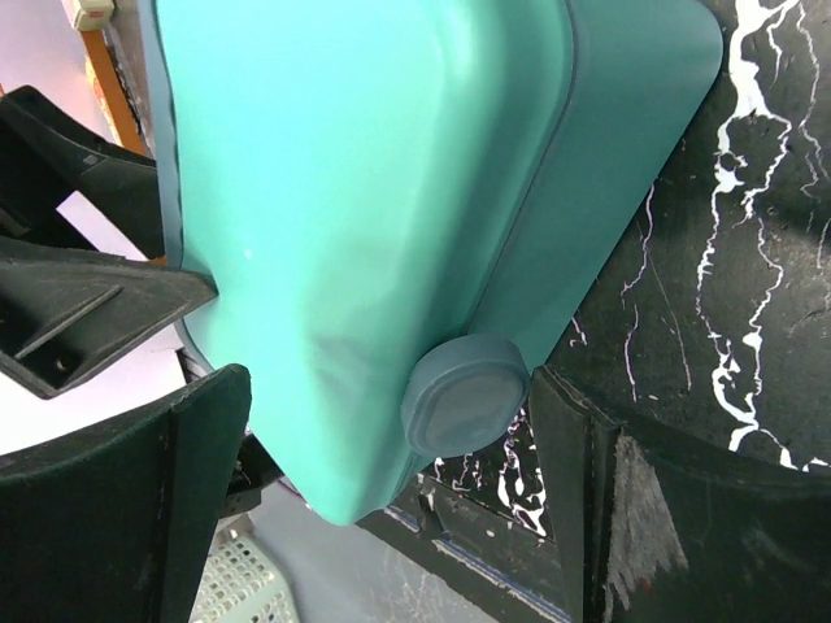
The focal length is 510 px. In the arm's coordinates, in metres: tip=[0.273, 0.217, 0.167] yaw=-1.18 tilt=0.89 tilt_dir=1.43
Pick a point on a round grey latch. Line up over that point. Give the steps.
Round grey latch: at (469, 386)
Where the gripper would land: (401, 367)
Offset right in the picture: about 0.021 m
Offset up in the picture: about 0.000 m
Picture right, in the arm's axes = (cos(yaw), sin(yaw)) = (cos(-1.18), sin(-1.18)) = (0.381, -0.925)
Picture up, in the arm's axes = (-sin(yaw), cos(yaw)) = (0.925, 0.381)
Move = offset right * picture right + offset up * picture up = 0.021 * (0.381, -0.925) + 0.000 * (0.925, 0.381) = (0.008, -0.019) m
Goal = tip + move = (0.273, 0.217) + (0.008, -0.019) = (0.281, 0.198) m
Length of the move = sqrt(0.008^2 + (-0.019)^2) = 0.021 m
Lined up already (within 0.02 m)? 0.021 >= 0.02, so no
